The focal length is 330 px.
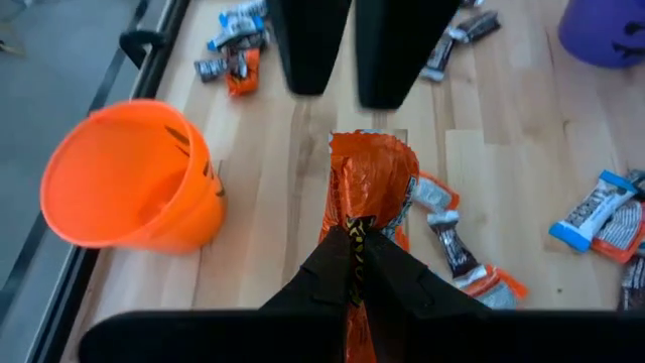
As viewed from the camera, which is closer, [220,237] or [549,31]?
[220,237]

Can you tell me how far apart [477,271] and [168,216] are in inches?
11.22

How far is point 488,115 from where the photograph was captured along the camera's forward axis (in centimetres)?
39.0

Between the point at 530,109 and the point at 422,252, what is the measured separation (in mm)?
221

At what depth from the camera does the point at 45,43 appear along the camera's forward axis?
6.230 ft

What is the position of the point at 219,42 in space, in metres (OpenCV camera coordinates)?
(-0.157, -0.209, 0.480)

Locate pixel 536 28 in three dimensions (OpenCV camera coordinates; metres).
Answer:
(0.283, -0.208, 0.432)

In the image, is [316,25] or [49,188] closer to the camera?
[316,25]

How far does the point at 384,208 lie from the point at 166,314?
7.4 centimetres

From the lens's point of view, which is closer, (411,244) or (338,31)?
(338,31)

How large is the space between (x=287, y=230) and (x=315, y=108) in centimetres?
16.6

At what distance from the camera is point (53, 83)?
175.9 centimetres

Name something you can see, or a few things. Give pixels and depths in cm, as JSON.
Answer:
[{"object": "orange basket", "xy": [132, 176], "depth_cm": 37.9}, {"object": "orange-wrapped candy", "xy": [365, 187], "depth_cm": 9.8}]

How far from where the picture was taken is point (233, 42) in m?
0.471

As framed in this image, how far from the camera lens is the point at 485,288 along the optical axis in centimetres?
30.1

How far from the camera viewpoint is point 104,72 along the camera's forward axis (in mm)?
1743

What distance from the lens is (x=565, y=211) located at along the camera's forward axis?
333 mm

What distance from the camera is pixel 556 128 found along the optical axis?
1.219 ft
